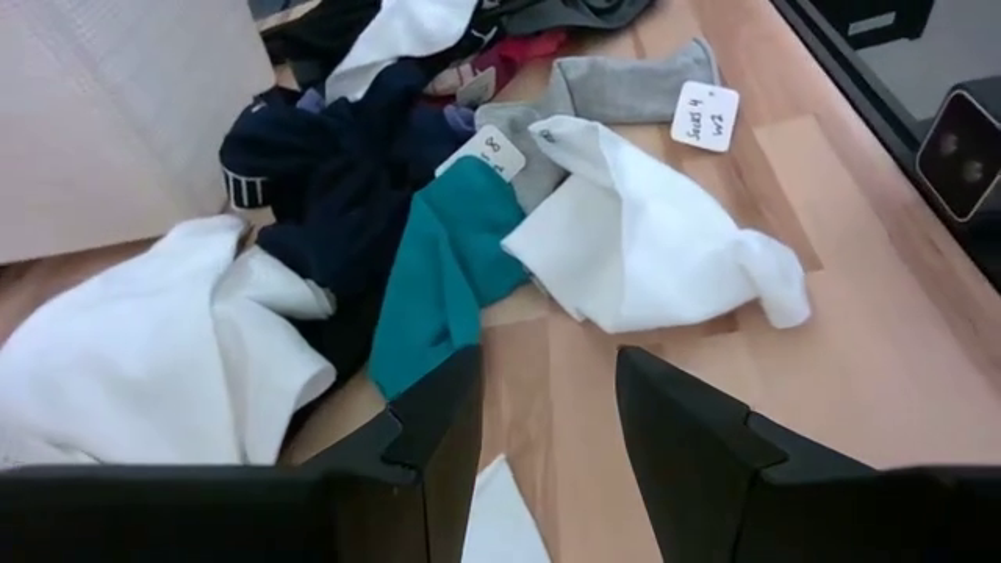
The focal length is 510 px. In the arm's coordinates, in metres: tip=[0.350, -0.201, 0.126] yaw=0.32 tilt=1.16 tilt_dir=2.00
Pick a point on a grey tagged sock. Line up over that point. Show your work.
Grey tagged sock: at (627, 86)
Where the gripper would land: (610, 549)
Offset right in the image ≈ 0.056 m
Offset up in the image ≈ 0.263 m
Image right, in the arm's axes = (cos(yaw), sin(yaw)) = (cos(0.32), sin(0.32)) = (0.949, 0.315)
Image up, in the arm's axes = (-sin(yaw), cos(yaw)) = (-0.315, 0.949)
Move = offset right × image right + offset up × image up = 0.056 × (0.949, 0.315) + 0.263 × (-0.315, 0.949) = (-0.030, 0.267) m
Goal = tip + move = (0.350, -0.201) + (-0.030, 0.267) = (0.320, 0.066) m
Length of the move = √((-0.030)² + 0.267²) = 0.269 m
Already lined up (within 0.02 m)? 0.269 ≥ 0.02, so no
